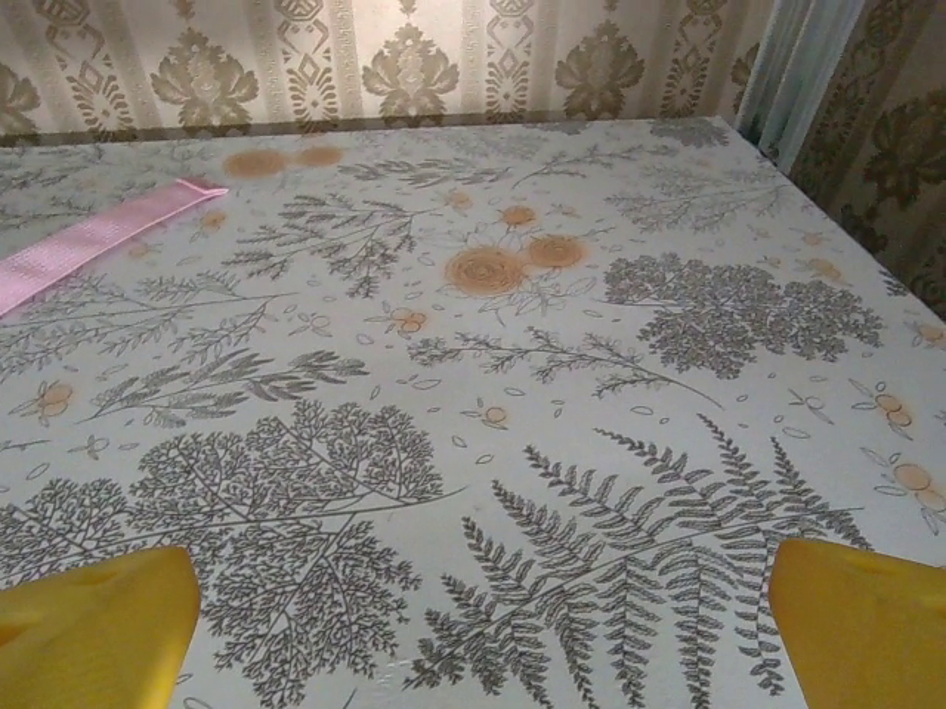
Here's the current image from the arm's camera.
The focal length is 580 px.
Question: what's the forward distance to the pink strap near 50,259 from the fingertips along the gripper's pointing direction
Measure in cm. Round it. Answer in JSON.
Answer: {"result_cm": 21}

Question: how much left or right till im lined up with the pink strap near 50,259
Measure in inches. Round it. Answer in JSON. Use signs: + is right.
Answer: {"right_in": -8}

